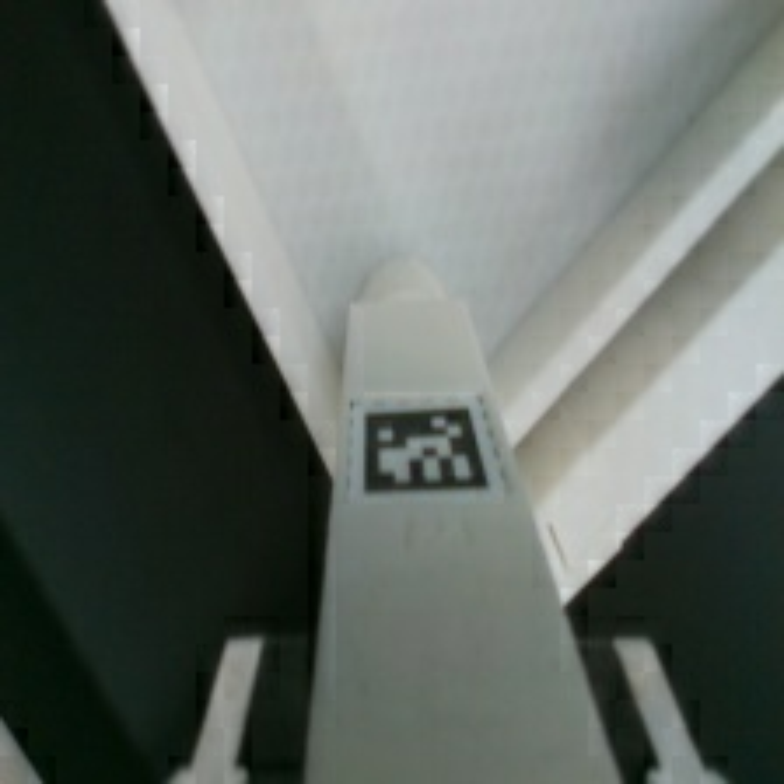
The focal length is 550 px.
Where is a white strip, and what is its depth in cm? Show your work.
Position in the image: (740, 131)
Opposite edges: (624, 214), (677, 260)
Size in the image = sqrt((677 - 624)**2 + (260 - 214)**2) = 70 px
Actual size ~ 1.9 cm
Distance = focal length * actual size / size in the image = 550 * 1.9 / 70 = 14.9 cm
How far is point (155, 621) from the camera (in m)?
0.194
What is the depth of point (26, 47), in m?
0.157
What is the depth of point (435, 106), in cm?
16.1
